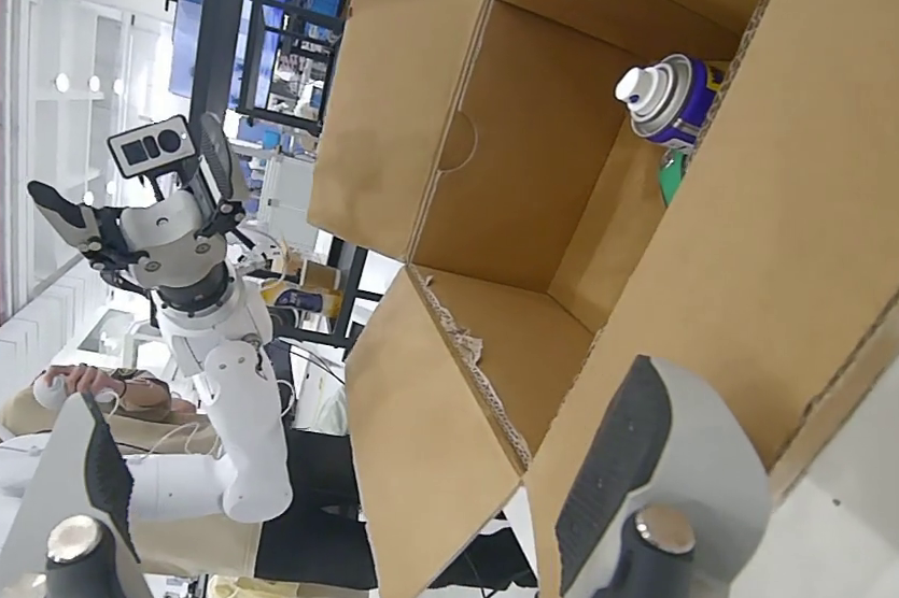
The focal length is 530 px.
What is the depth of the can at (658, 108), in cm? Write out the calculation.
Real size ~ 4.9 cm
Endpoints: (646, 138), (682, 55)
Size in pixels = sqrt((682 - 646)**2 + (138 - 55)**2) = 90 px
Depth = focal length * real size / size in pixels = 530 * 4.9 / 90 = 28.9 cm
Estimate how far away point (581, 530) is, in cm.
8.4
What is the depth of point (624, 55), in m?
0.448
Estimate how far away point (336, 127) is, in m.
0.507
